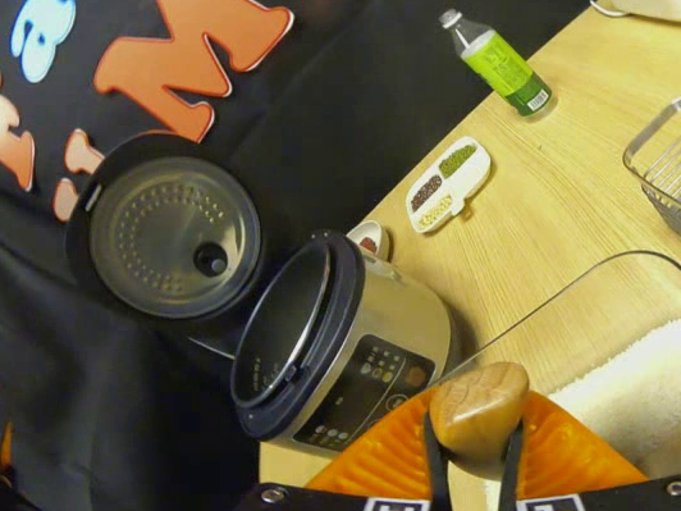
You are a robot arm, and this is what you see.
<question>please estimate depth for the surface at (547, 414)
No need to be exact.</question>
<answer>11 cm</answer>
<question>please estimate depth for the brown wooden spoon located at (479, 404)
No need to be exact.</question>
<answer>11 cm</answer>
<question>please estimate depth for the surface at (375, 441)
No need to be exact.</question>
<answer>11 cm</answer>
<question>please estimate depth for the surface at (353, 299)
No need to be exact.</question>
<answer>30 cm</answer>
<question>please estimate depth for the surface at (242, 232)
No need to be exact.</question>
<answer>51 cm</answer>
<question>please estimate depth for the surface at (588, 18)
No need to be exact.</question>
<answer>53 cm</answer>
